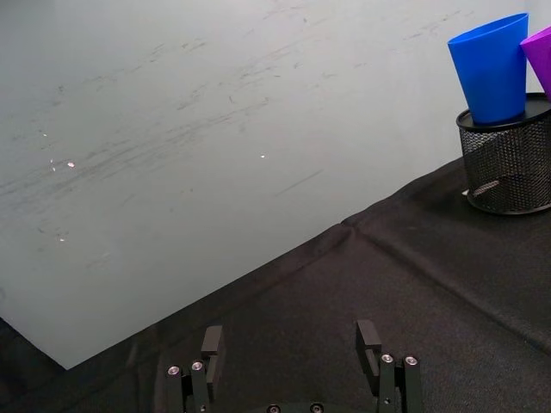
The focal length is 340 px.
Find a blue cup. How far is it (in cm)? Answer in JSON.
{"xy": [488, 58], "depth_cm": 28.8}
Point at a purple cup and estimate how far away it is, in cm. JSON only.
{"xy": [536, 46], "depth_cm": 26.2}
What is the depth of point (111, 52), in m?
0.558
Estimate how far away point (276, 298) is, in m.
0.363
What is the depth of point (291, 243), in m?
0.780
